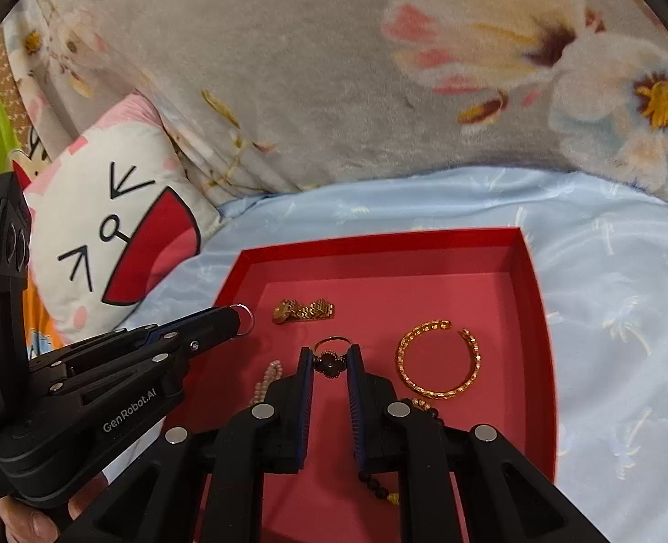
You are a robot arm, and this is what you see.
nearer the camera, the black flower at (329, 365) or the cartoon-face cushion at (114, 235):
black flower
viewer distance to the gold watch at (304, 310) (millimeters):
242
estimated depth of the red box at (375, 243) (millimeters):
219
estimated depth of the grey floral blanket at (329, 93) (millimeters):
246
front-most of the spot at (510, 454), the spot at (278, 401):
spot at (510, 454)
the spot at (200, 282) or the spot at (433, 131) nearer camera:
spot at (433, 131)
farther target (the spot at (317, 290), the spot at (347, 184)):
spot at (347, 184)
